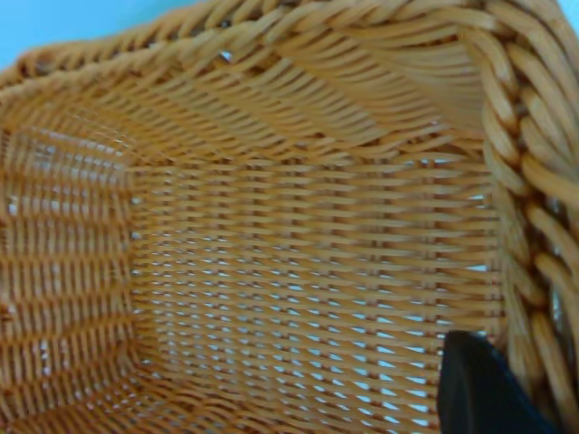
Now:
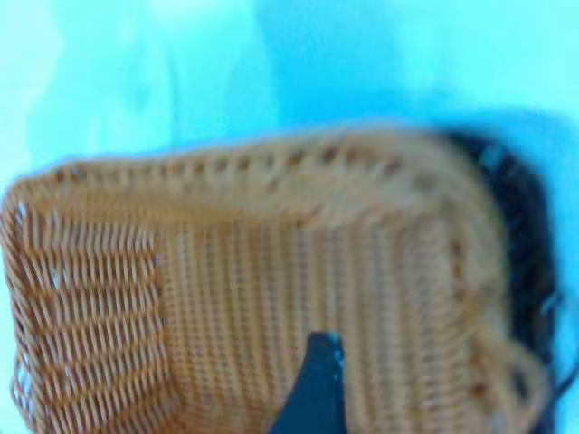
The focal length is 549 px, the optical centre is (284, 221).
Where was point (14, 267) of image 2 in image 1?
out of view
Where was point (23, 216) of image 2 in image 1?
out of view
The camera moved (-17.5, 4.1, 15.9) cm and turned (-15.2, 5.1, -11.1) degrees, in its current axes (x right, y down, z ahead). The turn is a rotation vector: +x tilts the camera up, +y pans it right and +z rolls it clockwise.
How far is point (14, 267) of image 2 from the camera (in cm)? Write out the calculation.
In image 1: out of view, so can't triangulate
Depth ≈ 33.9 cm
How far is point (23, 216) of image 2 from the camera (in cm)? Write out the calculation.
In image 1: out of view, so can't triangulate
Depth ≈ 33.8 cm
